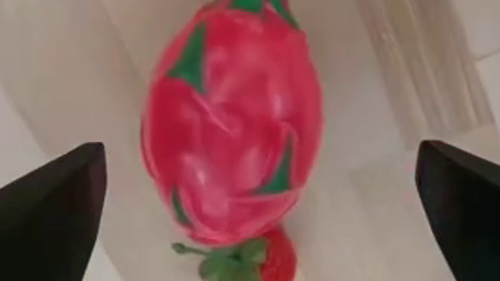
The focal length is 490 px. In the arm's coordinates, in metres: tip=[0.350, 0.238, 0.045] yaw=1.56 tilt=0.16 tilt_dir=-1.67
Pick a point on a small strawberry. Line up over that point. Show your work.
Small strawberry: at (250, 263)
Spot straight below the gripper: (261, 160)
Gap right in the image ≈ -0.003 m
Gap up in the image ≈ -0.052 m
Image right, in the arm's axes = (cos(yaw), sin(yaw)) = (cos(1.56), sin(1.56)) = (0.011, 1.000)
Image up, in the arm's axes = (-sin(yaw), cos(yaw)) = (-1.000, 0.011)
Move = gap right * image right + gap up * image up = -0.003 * (0.011, 1.000) + (-0.052) * (-1.000, 0.011) = (0.052, -0.004) m
Goal = tip + move = (0.350, 0.238) + (0.052, -0.004) = (0.402, 0.234) m
Length of the move = sqrt(0.052^2 + (-0.004)^2) = 0.052 m
Lined up already (within 0.02 m)? 0.052 >= 0.02, so no
